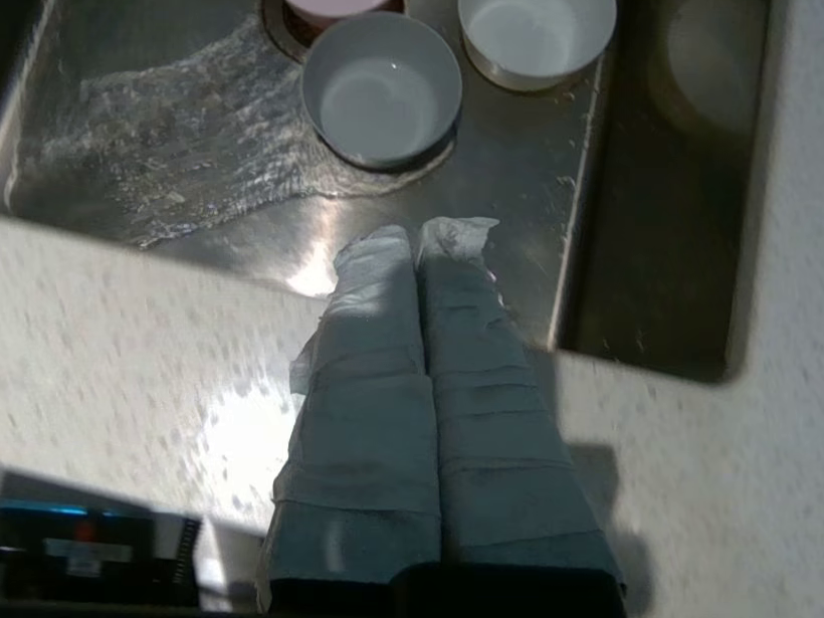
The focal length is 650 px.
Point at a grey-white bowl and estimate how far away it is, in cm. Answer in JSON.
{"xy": [383, 73], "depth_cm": 52.1}
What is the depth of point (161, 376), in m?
0.266
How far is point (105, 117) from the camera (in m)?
0.528
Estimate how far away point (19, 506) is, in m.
0.865
